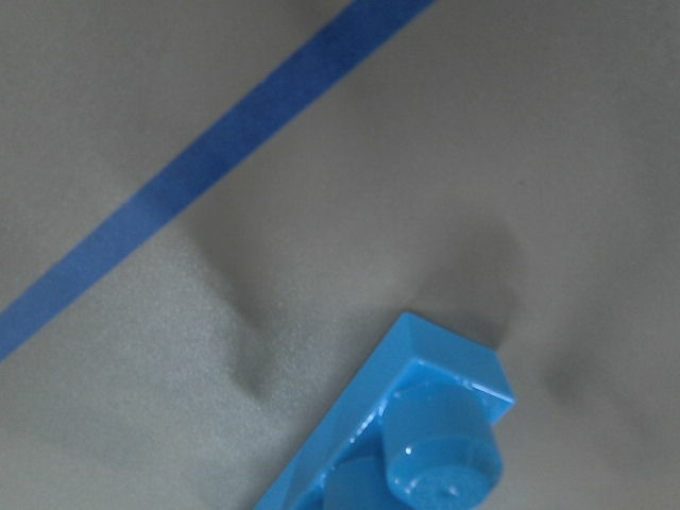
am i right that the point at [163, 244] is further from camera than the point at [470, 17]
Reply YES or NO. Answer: YES.
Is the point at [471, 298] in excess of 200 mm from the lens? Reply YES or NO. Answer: NO.
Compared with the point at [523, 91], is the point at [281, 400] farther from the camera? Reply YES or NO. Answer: YES.
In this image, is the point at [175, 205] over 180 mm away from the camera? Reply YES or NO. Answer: NO.
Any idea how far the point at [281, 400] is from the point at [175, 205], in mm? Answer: 71
